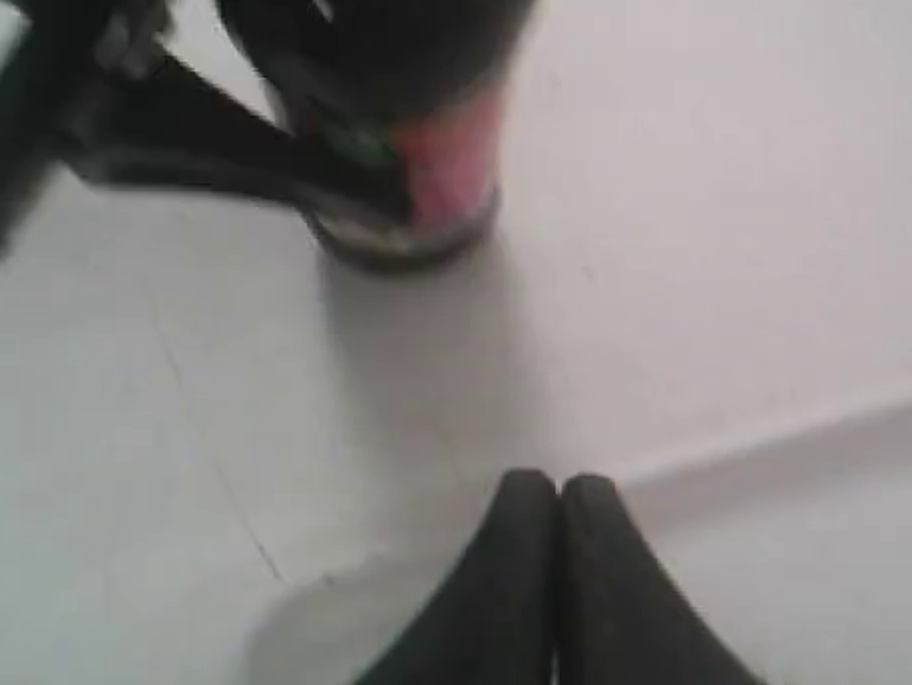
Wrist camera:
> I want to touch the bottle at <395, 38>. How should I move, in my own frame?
0.029 m left, 0.052 m up and 0.091 m forward in the hand's frame.
